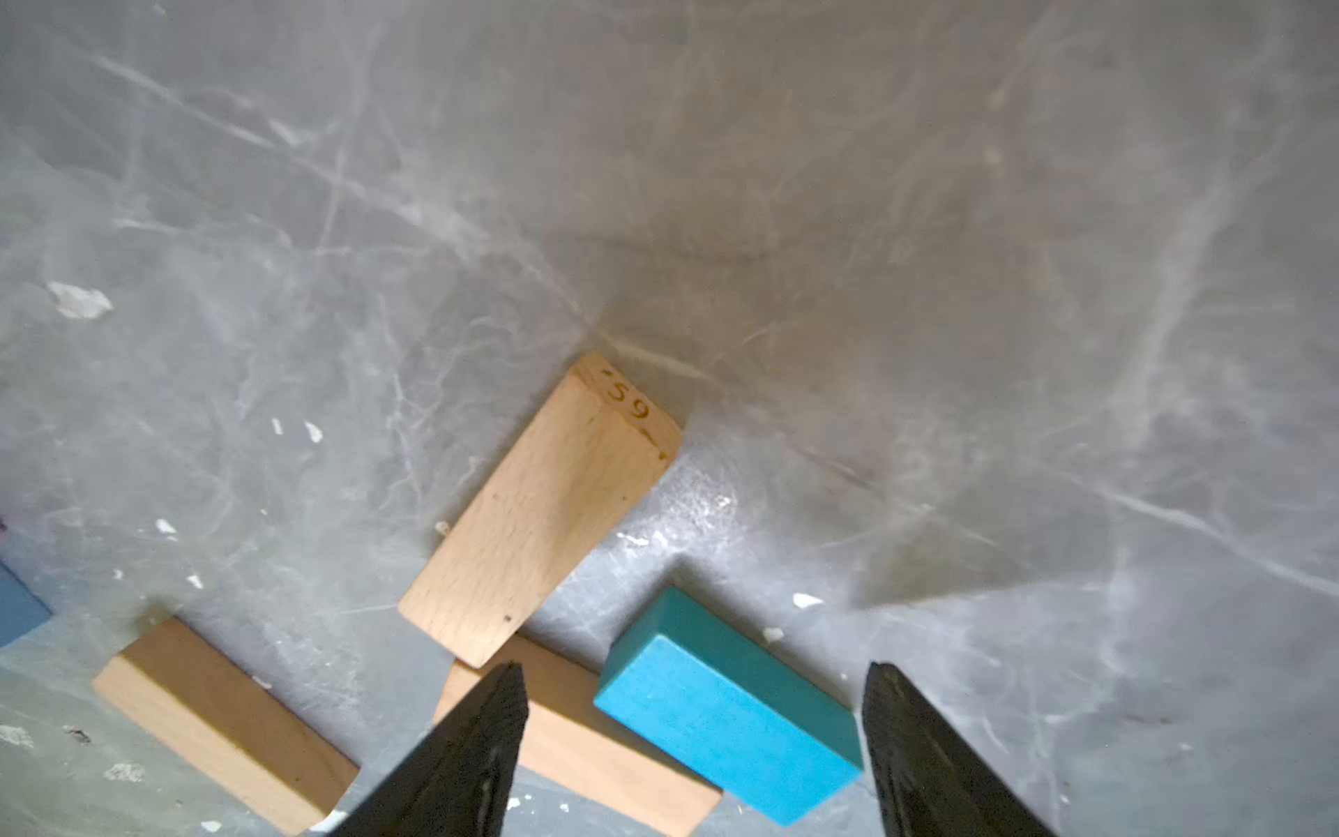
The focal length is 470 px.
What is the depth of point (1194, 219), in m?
0.074
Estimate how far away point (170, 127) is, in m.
0.091
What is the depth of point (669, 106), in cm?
7.8
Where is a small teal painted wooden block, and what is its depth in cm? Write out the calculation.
Location: (729, 706)
Endpoints: (620, 635), (839, 790)
Span in the image = sqrt((839 - 620)^2 + (790 - 635)^2) = 268 px
Actual span ≈ 6.3 cm
Distance from the camera = focal length * actual span / span in the image = 470 * 6.3 / 268 = 11.0 cm
